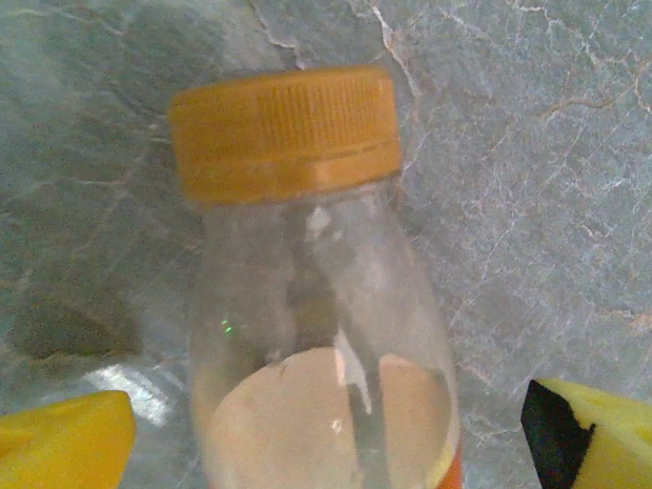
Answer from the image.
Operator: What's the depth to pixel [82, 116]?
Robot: 8.1 centimetres
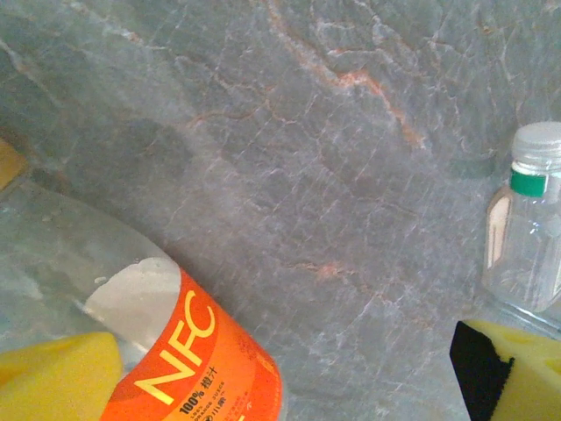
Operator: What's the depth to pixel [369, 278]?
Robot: 24.5 centimetres
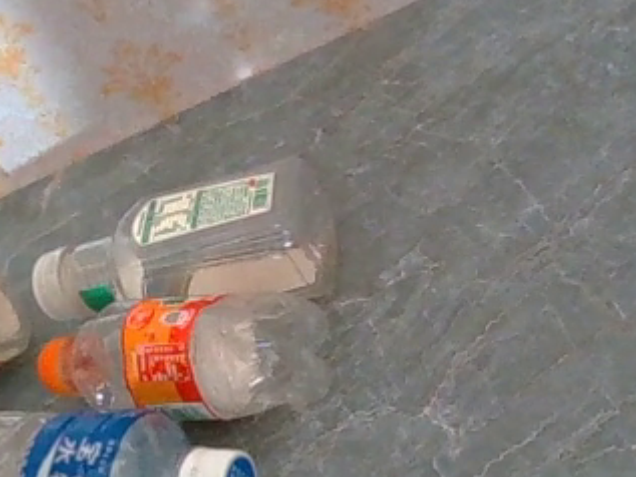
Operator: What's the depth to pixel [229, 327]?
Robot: 33.3 centimetres
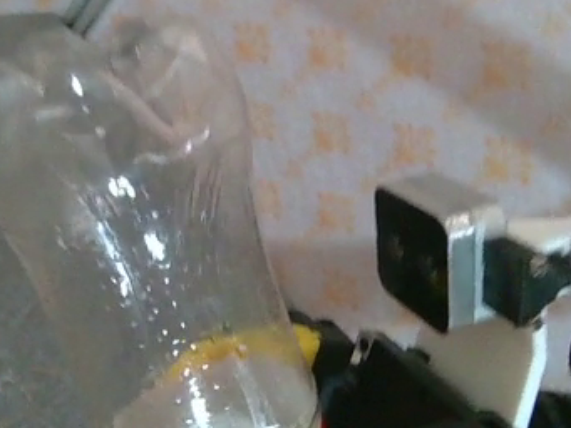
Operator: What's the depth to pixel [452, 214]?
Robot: 20.3 centimetres
